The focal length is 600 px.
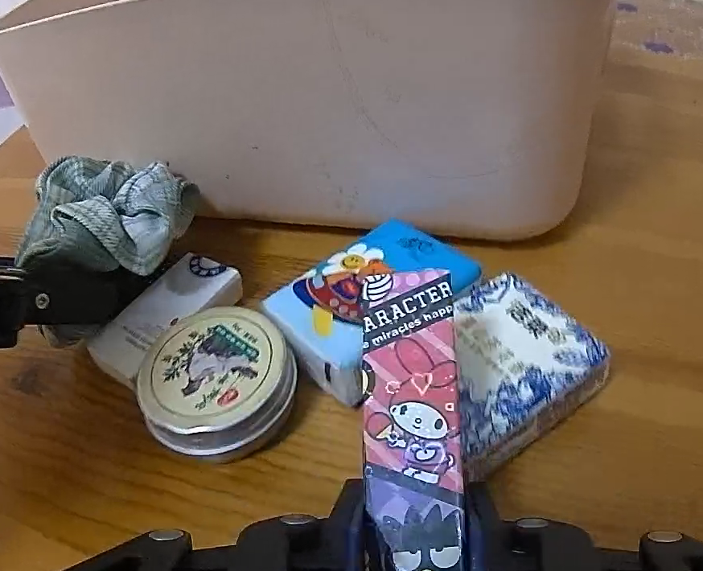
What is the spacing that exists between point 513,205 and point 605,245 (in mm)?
50

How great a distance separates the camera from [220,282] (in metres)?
0.229

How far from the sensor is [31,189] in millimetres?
359

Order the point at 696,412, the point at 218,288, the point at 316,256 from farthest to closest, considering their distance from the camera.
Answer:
the point at 316,256 > the point at 218,288 > the point at 696,412

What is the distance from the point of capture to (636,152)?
286 millimetres

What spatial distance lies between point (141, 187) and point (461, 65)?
0.124 meters

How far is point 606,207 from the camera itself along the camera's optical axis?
0.255 meters

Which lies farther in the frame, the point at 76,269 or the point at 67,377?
the point at 67,377

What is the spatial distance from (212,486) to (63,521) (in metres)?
0.058

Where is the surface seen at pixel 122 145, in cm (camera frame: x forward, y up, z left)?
(25.3, 6.4, 10.4)

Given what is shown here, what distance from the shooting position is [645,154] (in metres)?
0.284

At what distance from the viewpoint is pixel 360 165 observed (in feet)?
0.730

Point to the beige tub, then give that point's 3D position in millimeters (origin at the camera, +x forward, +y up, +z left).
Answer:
[340, 60], at (189, 74, 5)

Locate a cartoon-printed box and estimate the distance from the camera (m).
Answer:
[417,404], 0.124 m

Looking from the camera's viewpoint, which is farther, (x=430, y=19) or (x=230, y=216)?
(x=230, y=216)

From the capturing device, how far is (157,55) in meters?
0.206

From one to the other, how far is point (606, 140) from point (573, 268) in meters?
0.110

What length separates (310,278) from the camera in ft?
0.696

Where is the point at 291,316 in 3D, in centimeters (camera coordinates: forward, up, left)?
(20.0, -1.0, 2.0)
